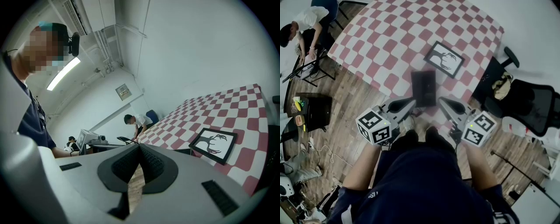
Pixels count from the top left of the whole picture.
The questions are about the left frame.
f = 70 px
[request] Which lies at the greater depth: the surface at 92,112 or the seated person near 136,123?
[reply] surface at 92,112
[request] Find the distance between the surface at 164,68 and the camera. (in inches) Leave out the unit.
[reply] 39.4
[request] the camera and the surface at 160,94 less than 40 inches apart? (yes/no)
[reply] No.
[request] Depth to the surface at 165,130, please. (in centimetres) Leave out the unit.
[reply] 60.9
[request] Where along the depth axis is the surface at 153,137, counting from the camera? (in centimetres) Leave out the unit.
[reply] 61.7
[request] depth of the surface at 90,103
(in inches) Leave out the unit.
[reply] 92.8
